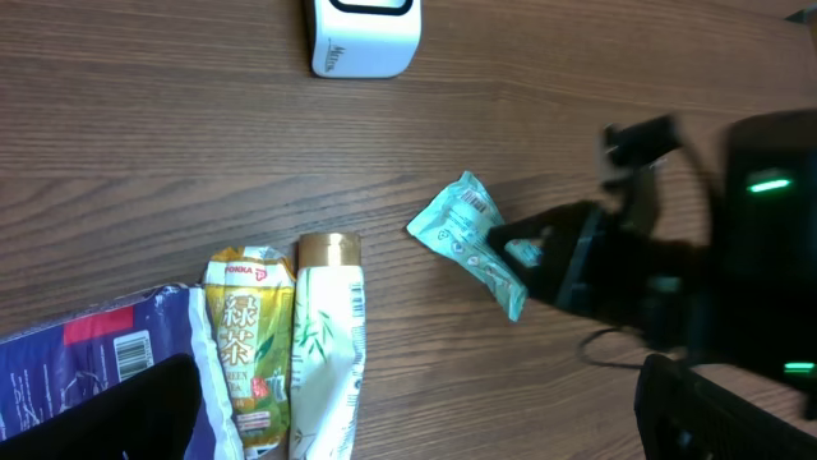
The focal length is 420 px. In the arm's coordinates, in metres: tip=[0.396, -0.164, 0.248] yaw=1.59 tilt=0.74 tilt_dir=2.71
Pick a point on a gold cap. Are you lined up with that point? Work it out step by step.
Gold cap: pixel (327, 249)
Going straight down, the gripper lands at: (290, 330)
Error right in the image ≈ 0.020 m
Error up in the image ≈ 0.060 m
Image right, in the arm's axes = (cos(yaw), sin(yaw)) = (cos(1.59), sin(1.59)) = (-0.019, 1.000)
Image up, in the arm's axes = (-sin(yaw), cos(yaw)) = (-1.000, -0.019)
Move = error right * image right + error up * image up = 0.020 * (-0.019, 1.000) + 0.060 * (-1.000, -0.019) = (-0.060, 0.019) m
Goal = tip + move = (0.396, -0.164) + (-0.060, 0.019) = (0.336, -0.145) m
Distance to move = sqrt((-0.060)^2 + 0.019^2) = 0.063 m
Lined up (within 0.02 m)? 0.063 >= 0.02, so no
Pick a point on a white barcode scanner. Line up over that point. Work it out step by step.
White barcode scanner: pixel (364, 31)
Going straight down, the gripper lands at: (290, 330)
Error right in the image ≈ 0.036 m
Error up in the image ≈ 0.233 m
Image right, in the arm's axes = (cos(yaw), sin(yaw)) = (cos(1.59), sin(1.59)) = (-0.019, 1.000)
Image up, in the arm's axes = (-sin(yaw), cos(yaw)) = (-1.000, -0.019)
Move = error right * image right + error up * image up = 0.036 * (-0.019, 1.000) + 0.233 * (-1.000, -0.019) = (-0.234, 0.032) m
Goal = tip + move = (0.396, -0.164) + (-0.234, 0.032) = (0.162, -0.132) m
Distance to move = sqrt((-0.234)^2 + 0.032^2) = 0.236 m
Lined up before moving (within 0.02 m)? 0.236 >= 0.02, so no
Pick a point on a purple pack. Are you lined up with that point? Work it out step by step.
Purple pack: pixel (72, 357)
Going straight down, the gripper lands at: (290, 330)
Error right in the image ≈ -0.116 m
Error up in the image ≈ -0.011 m
Image right, in the arm's axes = (cos(yaw), sin(yaw)) = (cos(1.59), sin(1.59)) = (-0.019, 1.000)
Image up, in the arm's axes = (-sin(yaw), cos(yaw)) = (-1.000, -0.019)
Move = error right * image right + error up * image up = -0.116 * (-0.019, 1.000) + (-0.011) * (-1.000, -0.019) = (0.013, -0.116) m
Goal = tip + move = (0.396, -0.164) + (0.013, -0.116) = (0.409, -0.280) m
Distance to move = sqrt(0.013^2 + (-0.116)^2) = 0.117 m
Lined up (within 0.02 m)? 0.117 >= 0.02, so no
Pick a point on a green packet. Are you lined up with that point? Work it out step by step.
Green packet: pixel (452, 224)
Going straight down, the gripper lands at: (290, 330)
Error right in the image ≈ 0.138 m
Error up in the image ≈ 0.094 m
Image right, in the arm's axes = (cos(yaw), sin(yaw)) = (cos(1.59), sin(1.59)) = (-0.019, 1.000)
Image up, in the arm's axes = (-sin(yaw), cos(yaw)) = (-1.000, -0.019)
Move = error right * image right + error up * image up = 0.138 * (-0.019, 1.000) + 0.094 * (-1.000, -0.019) = (-0.097, 0.136) m
Goal = tip + move = (0.396, -0.164) + (-0.097, 0.136) = (0.299, -0.028) m
Distance to move = sqrt((-0.097)^2 + 0.136^2) = 0.167 m
Lined up (within 0.02 m)? 0.167 >= 0.02, so no
